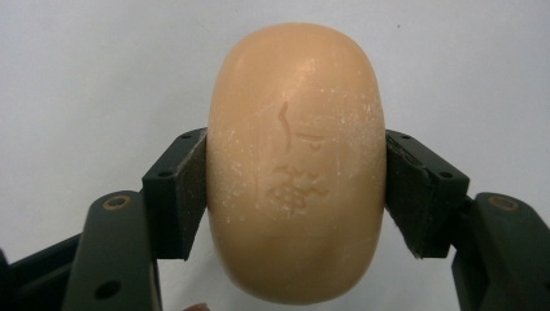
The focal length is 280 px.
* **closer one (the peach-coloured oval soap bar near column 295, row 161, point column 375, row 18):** peach-coloured oval soap bar near column 295, row 161
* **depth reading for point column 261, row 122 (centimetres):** 7.3
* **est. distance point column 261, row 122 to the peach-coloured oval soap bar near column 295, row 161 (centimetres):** 1.3
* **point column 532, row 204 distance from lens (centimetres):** 14.8
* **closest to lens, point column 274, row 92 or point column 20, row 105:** point column 274, row 92
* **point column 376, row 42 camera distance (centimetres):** 15.4
